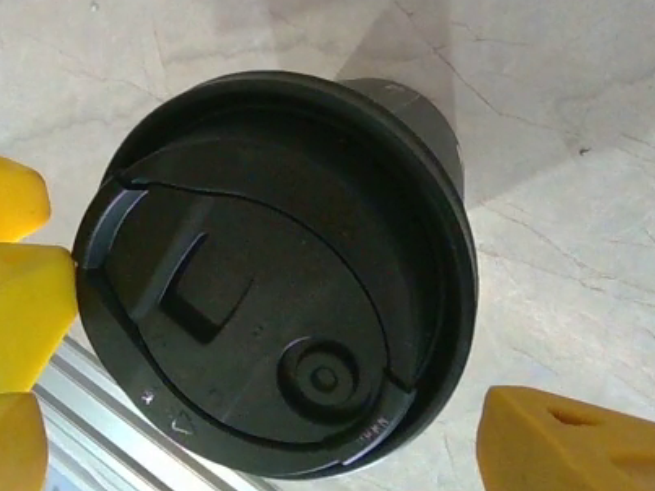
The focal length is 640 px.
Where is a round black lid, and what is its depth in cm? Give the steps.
Position in the image: (273, 298)
Endpoints: (275, 72), (275, 477)
Size in pixels = 477 - 72 = 405 px
Actual size ~ 8.3 cm
Depth = focal length * actual size / size in pixels = 640 * 8.3 / 405 = 13.1 cm
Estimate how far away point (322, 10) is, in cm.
23.1
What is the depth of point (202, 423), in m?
0.133
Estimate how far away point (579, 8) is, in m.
0.192
